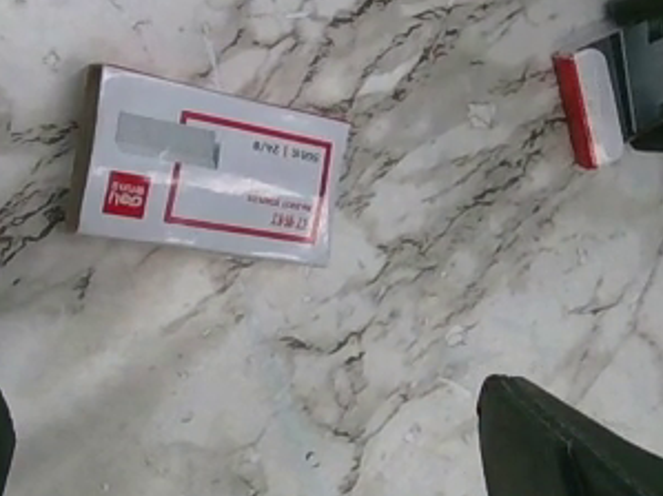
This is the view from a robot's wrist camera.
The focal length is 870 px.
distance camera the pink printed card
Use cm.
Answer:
20.9 cm
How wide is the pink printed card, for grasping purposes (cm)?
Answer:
3.7 cm
